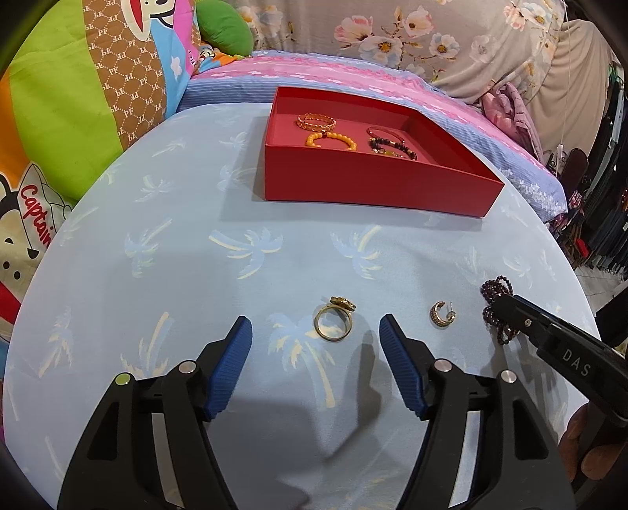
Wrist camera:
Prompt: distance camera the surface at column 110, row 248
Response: Maybe 0.136 m.

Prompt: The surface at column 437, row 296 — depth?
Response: Estimated at 0.152 m.

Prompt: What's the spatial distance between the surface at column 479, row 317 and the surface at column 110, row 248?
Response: Best guess: 0.282 m.

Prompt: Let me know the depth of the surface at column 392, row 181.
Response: It's about 0.183 m away.

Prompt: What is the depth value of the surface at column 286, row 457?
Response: It's 0.081 m away.

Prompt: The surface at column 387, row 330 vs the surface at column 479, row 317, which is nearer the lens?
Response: Going with the surface at column 387, row 330.

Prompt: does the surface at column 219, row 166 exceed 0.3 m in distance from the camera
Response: Nope.

